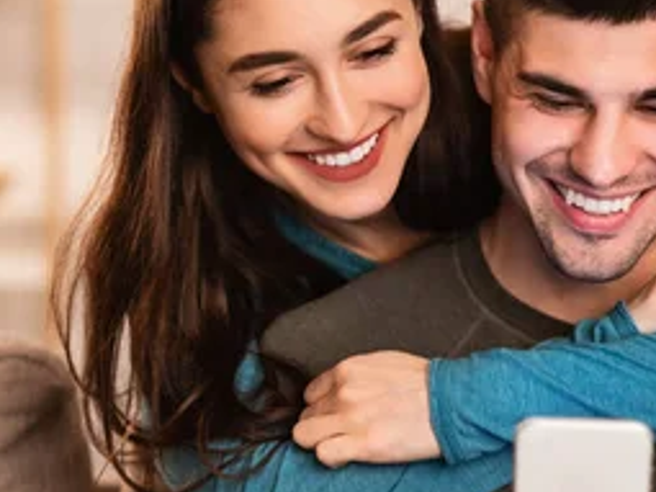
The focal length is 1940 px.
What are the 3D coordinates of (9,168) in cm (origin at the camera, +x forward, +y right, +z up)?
(365, -60, 15)

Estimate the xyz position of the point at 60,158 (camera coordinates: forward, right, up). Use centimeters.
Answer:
(348, -48, 16)

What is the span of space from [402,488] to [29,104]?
2.30 metres

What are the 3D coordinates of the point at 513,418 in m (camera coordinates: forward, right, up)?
(1.40, 0.13, -0.13)

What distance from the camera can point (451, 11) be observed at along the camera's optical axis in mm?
3334

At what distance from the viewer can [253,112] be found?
60.6 inches

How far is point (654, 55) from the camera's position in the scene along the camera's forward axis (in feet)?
4.73

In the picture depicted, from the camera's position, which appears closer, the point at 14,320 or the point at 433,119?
the point at 433,119

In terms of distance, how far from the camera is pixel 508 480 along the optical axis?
4.80ft

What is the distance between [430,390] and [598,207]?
19 cm

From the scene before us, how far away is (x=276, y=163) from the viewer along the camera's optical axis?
5.12ft

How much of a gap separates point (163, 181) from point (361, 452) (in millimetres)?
313

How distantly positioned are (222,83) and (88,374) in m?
0.27

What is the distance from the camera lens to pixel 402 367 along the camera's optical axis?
147 cm

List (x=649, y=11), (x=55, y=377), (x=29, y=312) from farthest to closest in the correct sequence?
(x=29, y=312), (x=55, y=377), (x=649, y=11)

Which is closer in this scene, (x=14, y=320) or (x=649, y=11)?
(x=649, y=11)

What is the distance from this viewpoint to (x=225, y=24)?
1539mm

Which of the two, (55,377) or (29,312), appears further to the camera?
(29,312)

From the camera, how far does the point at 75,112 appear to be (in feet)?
11.4

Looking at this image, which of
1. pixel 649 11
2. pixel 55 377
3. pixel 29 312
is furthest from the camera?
pixel 29 312

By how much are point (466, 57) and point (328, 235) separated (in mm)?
200

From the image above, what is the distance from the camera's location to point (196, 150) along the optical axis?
1641mm

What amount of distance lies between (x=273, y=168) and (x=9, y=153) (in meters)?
2.15
